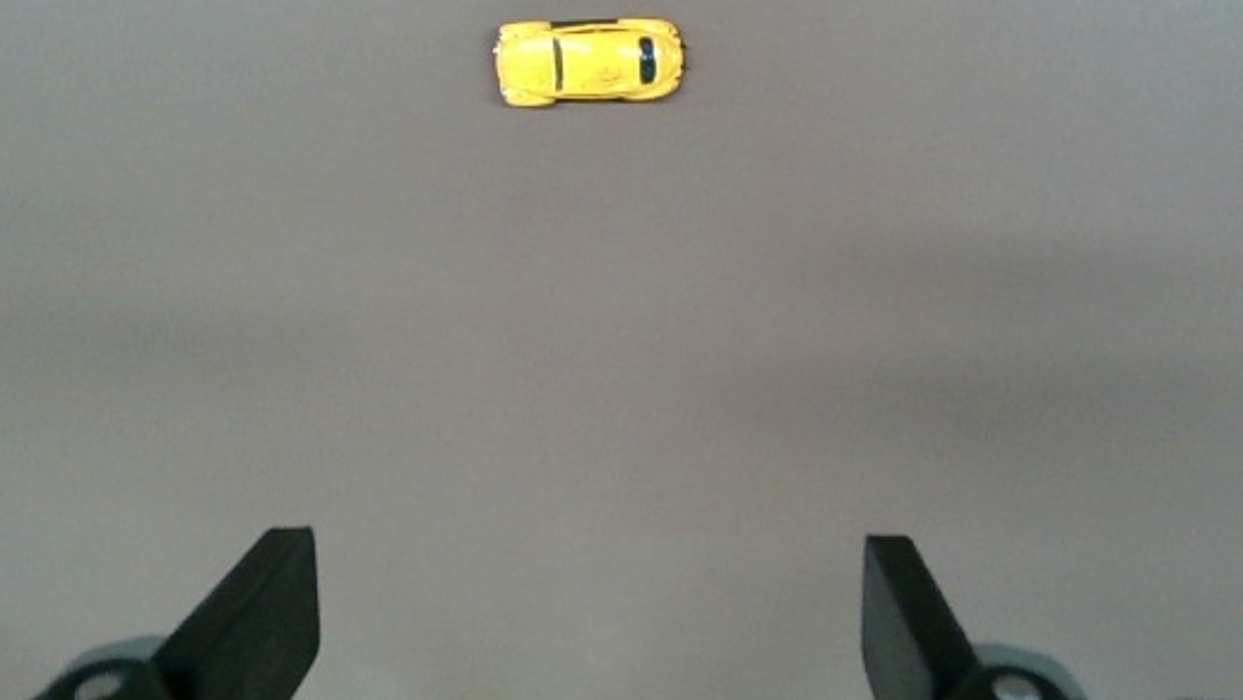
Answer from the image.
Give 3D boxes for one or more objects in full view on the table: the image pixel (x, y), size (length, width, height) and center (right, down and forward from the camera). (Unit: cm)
- yellow toy car: [626, 58]; [10.3, 4.4, 3.9]; [-1.8, -16.5, 51.8] cm

